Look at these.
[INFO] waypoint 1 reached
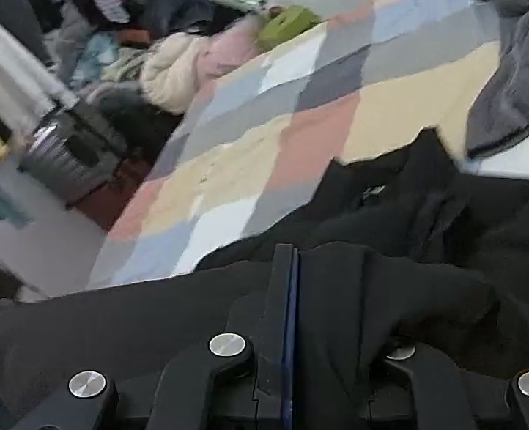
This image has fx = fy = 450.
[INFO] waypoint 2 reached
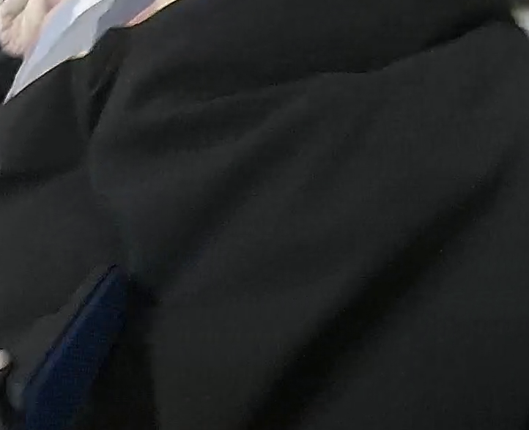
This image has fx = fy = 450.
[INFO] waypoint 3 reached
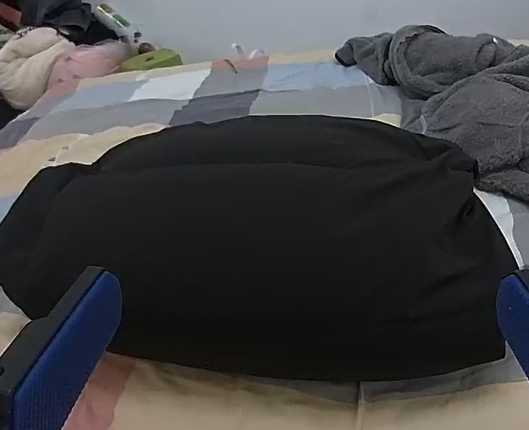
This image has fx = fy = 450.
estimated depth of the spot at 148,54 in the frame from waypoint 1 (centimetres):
213.5
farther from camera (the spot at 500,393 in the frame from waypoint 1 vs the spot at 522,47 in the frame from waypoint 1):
spot at 522,47 in the frame from waypoint 1
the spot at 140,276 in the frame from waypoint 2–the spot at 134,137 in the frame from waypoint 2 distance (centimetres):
4.1
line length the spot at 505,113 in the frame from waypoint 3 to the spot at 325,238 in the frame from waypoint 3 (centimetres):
40.8
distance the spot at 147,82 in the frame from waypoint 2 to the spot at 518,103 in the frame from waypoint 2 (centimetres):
11.5
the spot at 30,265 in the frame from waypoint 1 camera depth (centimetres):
223.1
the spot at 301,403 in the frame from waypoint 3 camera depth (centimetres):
39.6
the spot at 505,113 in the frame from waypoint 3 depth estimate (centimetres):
57.6
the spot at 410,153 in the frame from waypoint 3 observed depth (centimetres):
50.2
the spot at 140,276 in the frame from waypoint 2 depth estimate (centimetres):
12.2
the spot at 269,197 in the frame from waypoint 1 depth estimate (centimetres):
82.2
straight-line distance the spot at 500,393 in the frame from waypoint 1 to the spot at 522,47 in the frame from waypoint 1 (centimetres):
61.5
